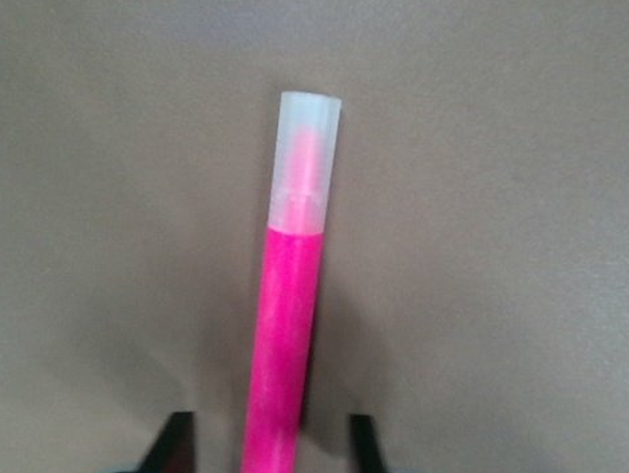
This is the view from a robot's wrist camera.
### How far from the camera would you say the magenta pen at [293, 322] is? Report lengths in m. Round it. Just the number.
0.14

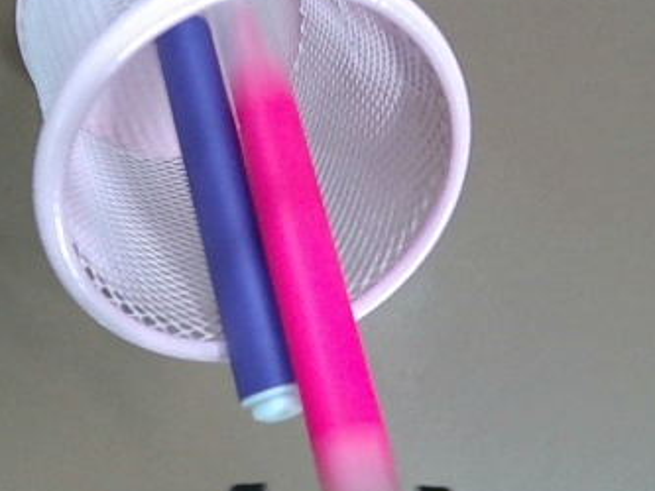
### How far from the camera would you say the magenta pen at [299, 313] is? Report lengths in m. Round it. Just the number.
0.15

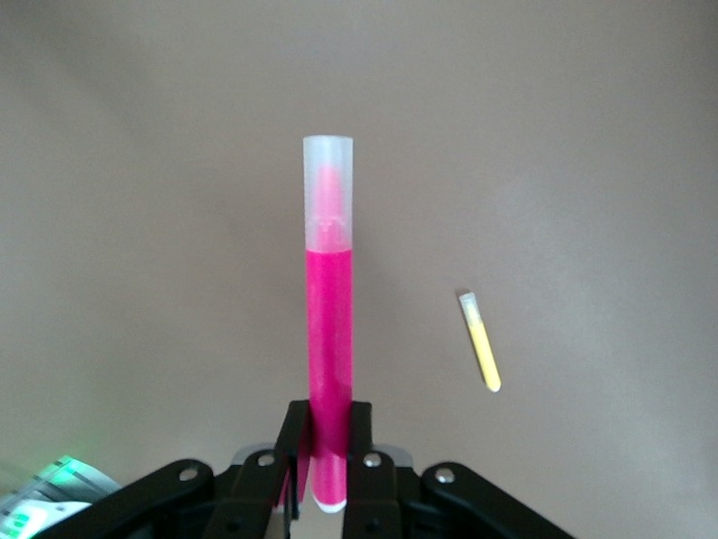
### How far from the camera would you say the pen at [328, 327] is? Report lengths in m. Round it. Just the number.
0.13

